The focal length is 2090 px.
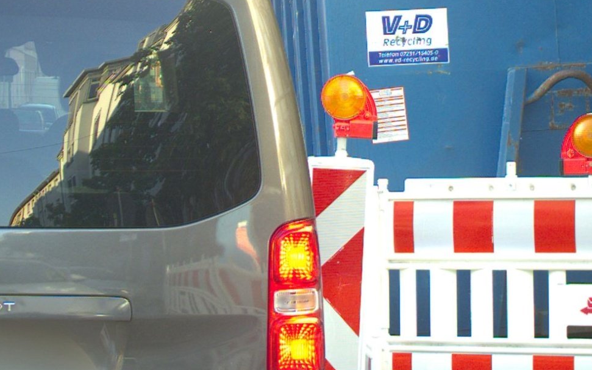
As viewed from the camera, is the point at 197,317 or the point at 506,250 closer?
the point at 197,317

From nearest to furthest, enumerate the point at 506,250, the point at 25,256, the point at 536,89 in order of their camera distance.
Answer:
the point at 25,256 < the point at 506,250 < the point at 536,89

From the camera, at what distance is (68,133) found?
5025 mm

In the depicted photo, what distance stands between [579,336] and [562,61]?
1.49 metres

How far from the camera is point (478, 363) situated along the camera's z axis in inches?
396

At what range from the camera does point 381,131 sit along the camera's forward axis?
11.2m

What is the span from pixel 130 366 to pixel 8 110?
2.23ft

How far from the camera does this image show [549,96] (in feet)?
37.1

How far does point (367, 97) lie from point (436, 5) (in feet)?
2.07

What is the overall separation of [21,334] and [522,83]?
6.72m

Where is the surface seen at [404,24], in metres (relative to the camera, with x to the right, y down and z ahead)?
(0.59, -0.86, 11.30)

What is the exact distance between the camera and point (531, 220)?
9923 mm

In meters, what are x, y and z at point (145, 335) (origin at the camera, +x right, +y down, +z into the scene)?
(-0.36, 0.36, 4.99)

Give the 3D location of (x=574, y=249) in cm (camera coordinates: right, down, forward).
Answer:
(131, 30, 987)

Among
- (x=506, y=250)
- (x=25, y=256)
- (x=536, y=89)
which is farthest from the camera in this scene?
(x=536, y=89)

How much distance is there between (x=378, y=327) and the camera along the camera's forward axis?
9.44 meters

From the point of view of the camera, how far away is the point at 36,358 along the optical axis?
503cm

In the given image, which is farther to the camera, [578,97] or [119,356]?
[578,97]

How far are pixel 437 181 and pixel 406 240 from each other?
1363 mm

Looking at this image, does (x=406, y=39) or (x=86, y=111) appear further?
(x=406, y=39)

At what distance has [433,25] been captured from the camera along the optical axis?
11.3 metres

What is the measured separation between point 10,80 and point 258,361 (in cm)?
91

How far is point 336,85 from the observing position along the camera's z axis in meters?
12.2
